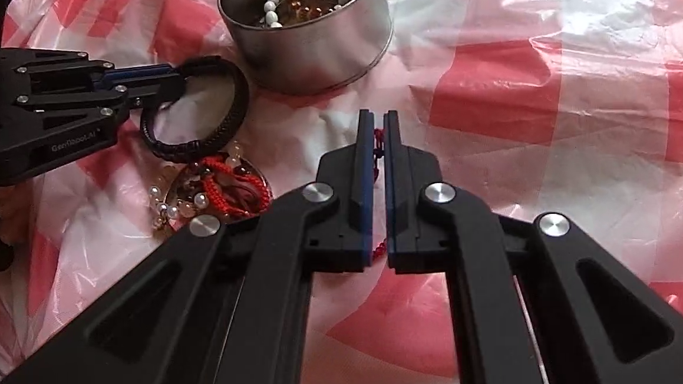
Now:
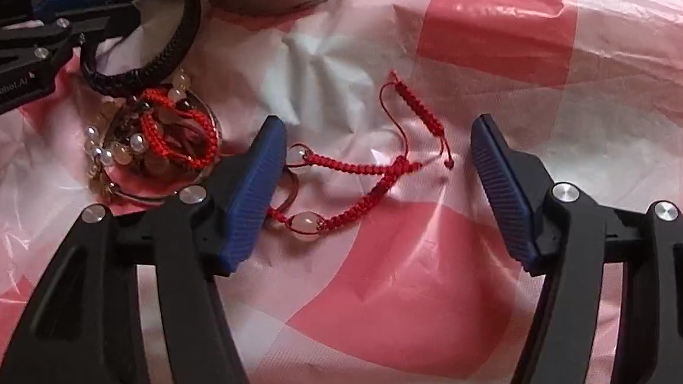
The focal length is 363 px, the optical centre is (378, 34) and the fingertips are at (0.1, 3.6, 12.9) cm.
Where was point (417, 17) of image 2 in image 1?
[428, 95]
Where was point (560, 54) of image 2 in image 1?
[547, 116]
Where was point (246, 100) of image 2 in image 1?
[291, 165]
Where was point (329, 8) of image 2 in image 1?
[357, 88]
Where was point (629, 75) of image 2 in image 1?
[608, 128]
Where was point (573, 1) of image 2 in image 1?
[558, 70]
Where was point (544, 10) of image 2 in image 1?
[532, 81]
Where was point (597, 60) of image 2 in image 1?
[579, 118]
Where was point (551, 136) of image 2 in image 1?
[542, 184]
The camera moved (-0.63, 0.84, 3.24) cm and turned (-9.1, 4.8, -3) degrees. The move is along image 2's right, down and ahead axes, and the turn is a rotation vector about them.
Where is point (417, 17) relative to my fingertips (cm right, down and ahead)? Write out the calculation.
In image 1: (428, 95)
Lens distortion: small
With the camera's turn undone = (428, 95) rotated by (9.1, -4.8, 3) degrees = (395, 38)
Disparity in x = 395 − 417 = -22 px
Pixels from centre = 395 − 378 = 17 px
Depth = (focal length × move right − pixels from centre × move ahead) / disparity = (363 × (-0.63) − 17 × 3.24) / (-22) = (-228.69 − 55.08) / (-22) = -283.77 / (-22) = 12.9 cm
Right of the camera = (x − centre x) × depth / focal length = (417 − 378) × 12.9 / 363 = 1.4 cm
Down from the camera = (y − centre y) × depth / focal length = (17 − 34) × 12.9 / 363 = -0.6 cm
From the fingertips = (right, down, depth) − fingertips = (1.4, -0.6, 12.9) − (0.1, 3.6, 12.9) = (1.3, -4.2, 0.0) cm
Is that point where the fingertips would close? no
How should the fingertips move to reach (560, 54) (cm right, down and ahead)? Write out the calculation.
In image 1: (547, 116)
Lens distortion: large, but it has little effect on this depth
With the camera's turn undone = (547, 116) rotated by (9.1, -4.8, 3) degrees = (505, 63)
Disparity in x = 505 − 560 = -55 px
Pixels from centre = 505 − 378 = 127 px
Depth = (focal length × move right − pixels from centre × move ahead) / disparity = (363 × (-0.63) − 127 × 3.24) / (-55) = (-228.69 − 411.48) / (-55) = -640.17 / (-55) = 11.6 cm
Right of the camera ≈ 6.4 cm
Down from the camera ≈ 0.7 cm
From the fingertips = (right, down, depth) − fingertips = (6.4, 0.7, 11.6) − (0.1, 3.6, 12.9) = (6.3, -2.9, -1.3) cm
Is that point where the fingertips would close? no
